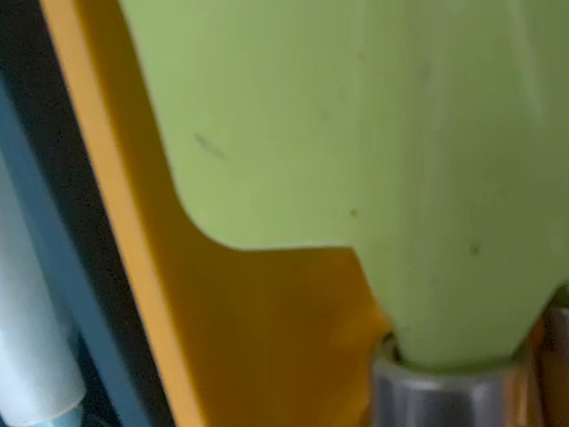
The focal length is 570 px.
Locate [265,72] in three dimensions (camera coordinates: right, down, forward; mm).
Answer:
(-1, -13, 66)

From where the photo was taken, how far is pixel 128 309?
0.336 ft

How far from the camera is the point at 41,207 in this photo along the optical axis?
10.2cm

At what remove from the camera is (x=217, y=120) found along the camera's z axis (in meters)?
0.070

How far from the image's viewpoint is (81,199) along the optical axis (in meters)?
0.104

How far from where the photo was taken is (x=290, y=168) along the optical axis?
6.7 cm

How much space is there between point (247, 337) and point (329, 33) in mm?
54

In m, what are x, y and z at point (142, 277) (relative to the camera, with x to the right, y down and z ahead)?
(-0.019, 0.009, 0.093)

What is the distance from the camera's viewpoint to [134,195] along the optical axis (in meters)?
0.091

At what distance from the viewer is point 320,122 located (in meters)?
0.064

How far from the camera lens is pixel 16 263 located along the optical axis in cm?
14.9

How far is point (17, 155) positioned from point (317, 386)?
5.8cm

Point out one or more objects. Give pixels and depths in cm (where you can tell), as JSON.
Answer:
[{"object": "green shovel", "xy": [460, 65]}, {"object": "yellow box", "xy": [230, 295], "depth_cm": 9.9}]
